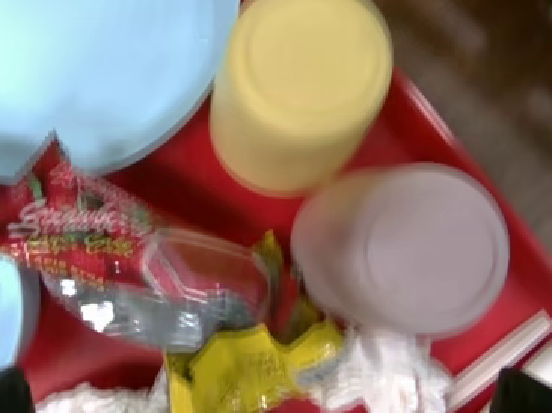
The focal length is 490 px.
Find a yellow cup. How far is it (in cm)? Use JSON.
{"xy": [306, 67], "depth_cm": 15.7}
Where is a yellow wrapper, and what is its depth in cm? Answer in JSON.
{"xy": [233, 380], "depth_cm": 19.9}
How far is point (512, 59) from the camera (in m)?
0.250
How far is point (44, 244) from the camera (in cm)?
17.8
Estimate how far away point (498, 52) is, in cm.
25.0
